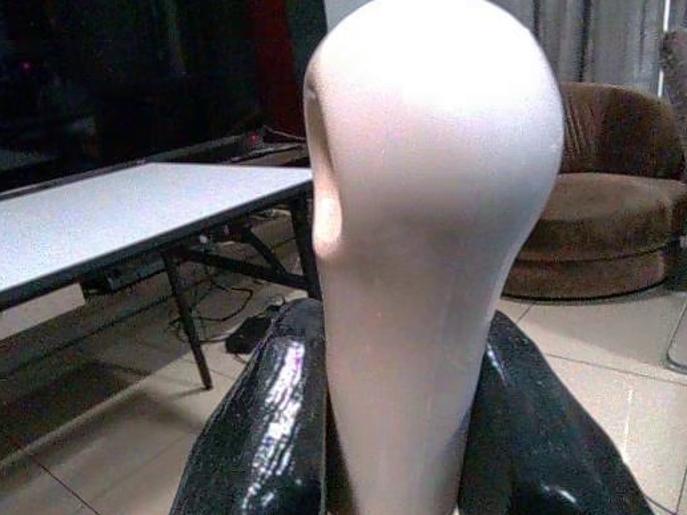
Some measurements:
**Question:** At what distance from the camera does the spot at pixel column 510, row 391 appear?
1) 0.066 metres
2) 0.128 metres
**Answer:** 1

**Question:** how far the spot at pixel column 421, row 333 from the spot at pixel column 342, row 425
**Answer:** 0.018 metres

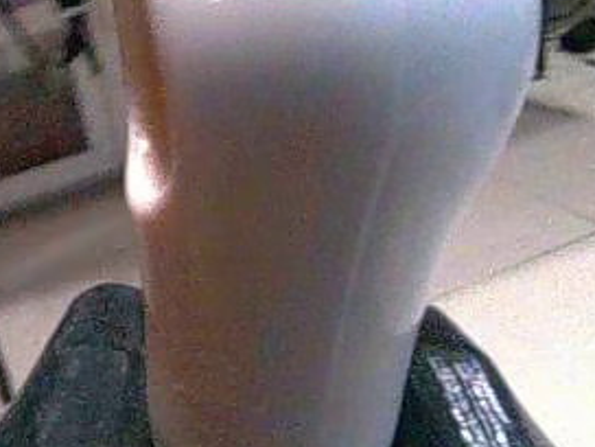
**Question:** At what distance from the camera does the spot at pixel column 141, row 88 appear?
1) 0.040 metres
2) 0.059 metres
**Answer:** 2

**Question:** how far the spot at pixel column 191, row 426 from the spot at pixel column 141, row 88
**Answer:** 0.024 metres

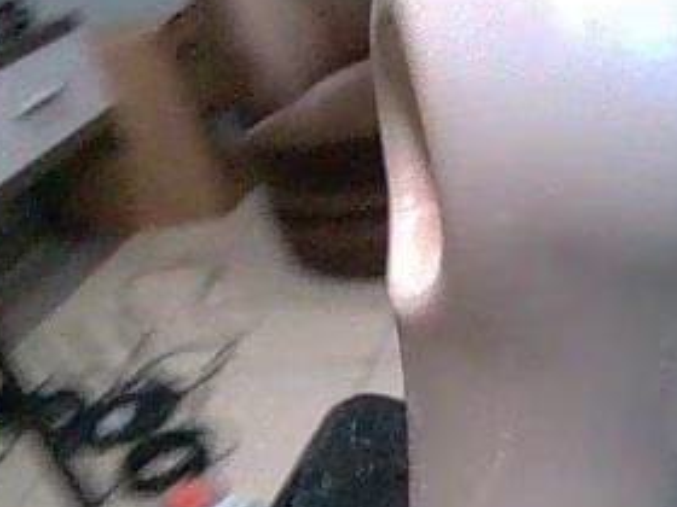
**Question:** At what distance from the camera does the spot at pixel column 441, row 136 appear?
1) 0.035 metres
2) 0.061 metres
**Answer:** 2

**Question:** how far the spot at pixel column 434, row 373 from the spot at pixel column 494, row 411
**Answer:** 0.005 metres

